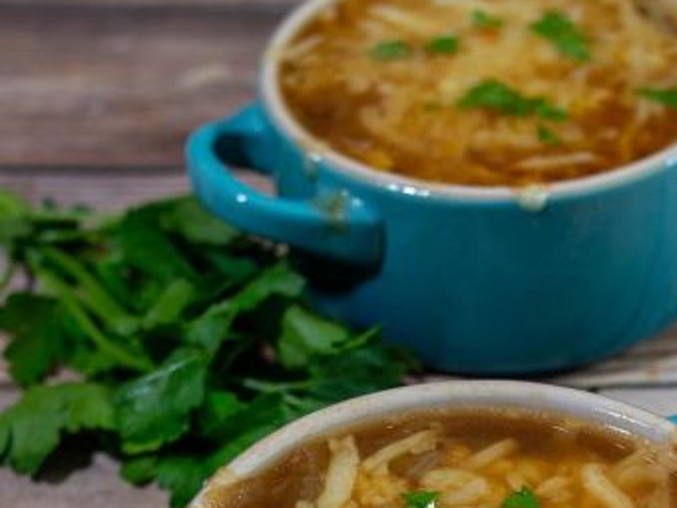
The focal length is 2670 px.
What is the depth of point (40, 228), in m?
0.65
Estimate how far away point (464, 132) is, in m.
0.59
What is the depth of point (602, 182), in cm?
56.9
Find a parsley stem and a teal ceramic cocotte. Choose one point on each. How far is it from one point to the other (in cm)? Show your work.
Parsley stem: at (92, 325), depth ≈ 61.5 cm
Teal ceramic cocotte: at (504, 234), depth ≈ 57.3 cm
Gap in the image plane ≈ 9.5 cm
Depth gap = 61.5 − 57.3 = 4.2 cm
Distance = √(gap in the image plane² + depth gap²) = √(9.5² + 4.2²) = 10.4 cm
